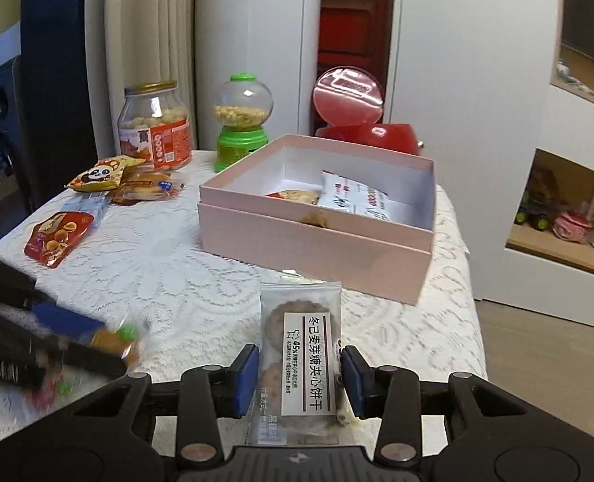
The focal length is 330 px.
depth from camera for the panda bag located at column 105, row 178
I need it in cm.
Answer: 38.6
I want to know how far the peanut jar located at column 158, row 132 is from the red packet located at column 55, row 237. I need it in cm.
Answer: 22.9
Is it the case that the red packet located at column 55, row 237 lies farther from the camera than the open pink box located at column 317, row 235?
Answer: yes
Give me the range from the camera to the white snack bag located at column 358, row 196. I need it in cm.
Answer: 37.1
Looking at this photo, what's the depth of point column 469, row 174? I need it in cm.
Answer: 87.1
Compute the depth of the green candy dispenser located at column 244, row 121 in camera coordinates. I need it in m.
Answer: 0.447
